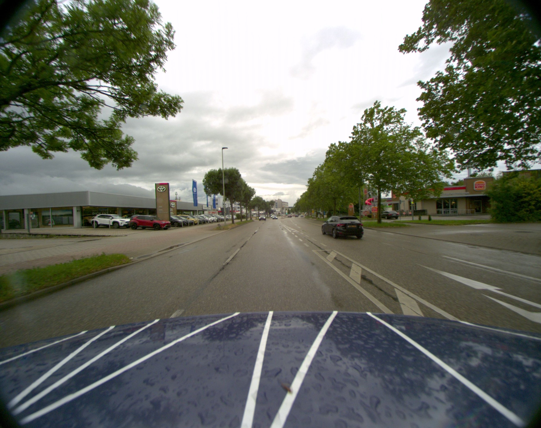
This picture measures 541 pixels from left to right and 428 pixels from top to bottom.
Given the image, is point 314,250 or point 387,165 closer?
point 314,250

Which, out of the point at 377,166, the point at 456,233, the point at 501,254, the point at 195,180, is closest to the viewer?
the point at 501,254

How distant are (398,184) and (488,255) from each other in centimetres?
1289

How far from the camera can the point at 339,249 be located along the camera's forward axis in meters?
8.77

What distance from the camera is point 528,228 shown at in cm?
1332

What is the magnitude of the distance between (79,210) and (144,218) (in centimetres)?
713

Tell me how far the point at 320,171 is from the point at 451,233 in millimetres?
26947

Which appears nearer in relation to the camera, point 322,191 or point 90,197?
point 90,197

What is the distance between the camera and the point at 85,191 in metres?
20.1

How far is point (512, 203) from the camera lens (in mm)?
16895

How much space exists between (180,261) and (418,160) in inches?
850

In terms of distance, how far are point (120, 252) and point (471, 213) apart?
51.3 metres

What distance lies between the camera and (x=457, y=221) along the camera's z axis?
62.3 feet

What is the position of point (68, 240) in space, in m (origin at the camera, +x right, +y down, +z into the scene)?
(-14.94, 1.80, 14.00)

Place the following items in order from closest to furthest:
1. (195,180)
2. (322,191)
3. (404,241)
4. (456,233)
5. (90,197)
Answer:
1. (404,241)
2. (456,233)
3. (90,197)
4. (195,180)
5. (322,191)

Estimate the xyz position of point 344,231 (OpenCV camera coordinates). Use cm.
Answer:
(395, 84, 1036)

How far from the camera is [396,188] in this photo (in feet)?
58.1

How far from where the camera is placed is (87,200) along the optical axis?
2008 cm

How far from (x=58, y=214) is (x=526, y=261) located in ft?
118

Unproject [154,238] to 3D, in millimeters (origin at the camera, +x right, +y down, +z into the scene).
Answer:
(-9039, 1694, 14666)

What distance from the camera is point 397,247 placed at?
9.21 meters

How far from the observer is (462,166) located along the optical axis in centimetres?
1017

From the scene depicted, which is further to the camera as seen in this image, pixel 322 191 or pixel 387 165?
pixel 322 191
